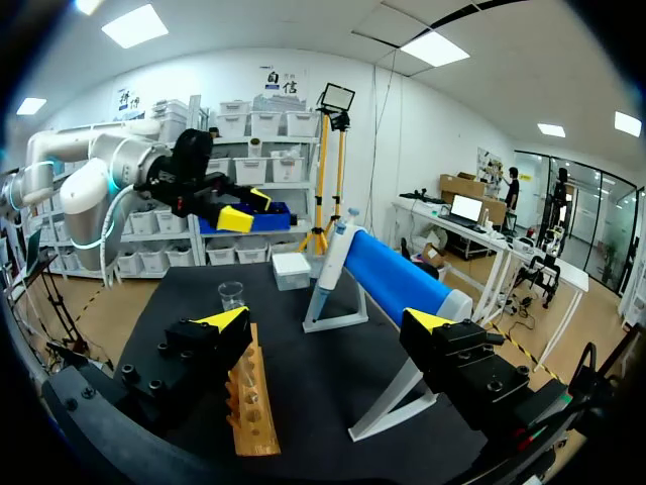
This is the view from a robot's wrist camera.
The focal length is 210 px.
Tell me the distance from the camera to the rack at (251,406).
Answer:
~0.20 m
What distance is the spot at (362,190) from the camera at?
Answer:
~2.63 m
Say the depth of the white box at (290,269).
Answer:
~0.63 m
